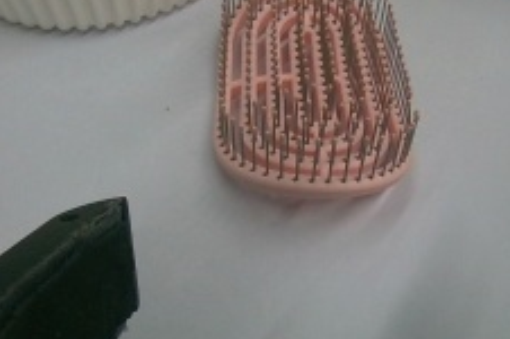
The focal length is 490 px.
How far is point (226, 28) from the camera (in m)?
0.203
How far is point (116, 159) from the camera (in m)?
0.173
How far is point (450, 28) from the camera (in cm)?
24.6
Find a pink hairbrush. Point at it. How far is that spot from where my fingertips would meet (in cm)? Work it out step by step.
Where the fingertips would meet: pixel (371, 215), depth ≈ 11.4 cm
Pink hairbrush: pixel (317, 120), depth ≈ 17.7 cm
Ahead = object depth - fingertip depth = 17.7 - 11.4 = 6.3 cm
Right of the fingertips ≈ -1.4 cm
Down from the fingertips ≈ -3.0 cm
Distance = √(ahead² + right² + down²) = √(6.3² + (-1.4)² + (-3.0)²) = 7.1 cm
